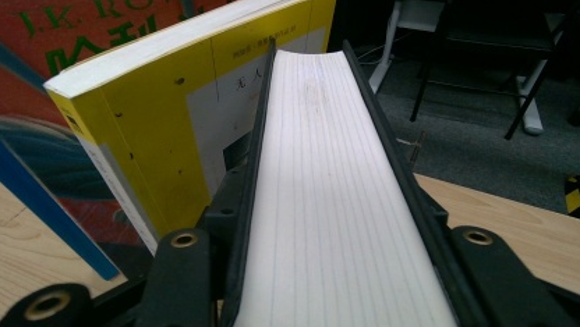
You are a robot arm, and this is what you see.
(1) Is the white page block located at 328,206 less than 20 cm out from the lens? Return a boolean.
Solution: True
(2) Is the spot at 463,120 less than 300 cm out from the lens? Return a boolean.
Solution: True
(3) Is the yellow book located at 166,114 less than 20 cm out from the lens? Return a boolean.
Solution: True
